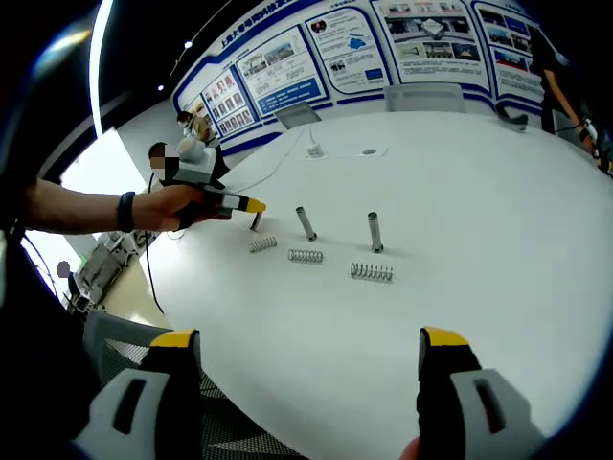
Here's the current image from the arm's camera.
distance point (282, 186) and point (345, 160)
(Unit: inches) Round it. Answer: 7 inches.
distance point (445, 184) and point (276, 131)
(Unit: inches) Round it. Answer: 113 inches.
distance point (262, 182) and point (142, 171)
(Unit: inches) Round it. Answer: 169 inches.
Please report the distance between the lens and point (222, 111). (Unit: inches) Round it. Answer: 108 inches.
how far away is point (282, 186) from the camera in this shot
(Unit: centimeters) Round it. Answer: 51 centimeters.
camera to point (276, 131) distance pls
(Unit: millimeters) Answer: 2663 millimeters.
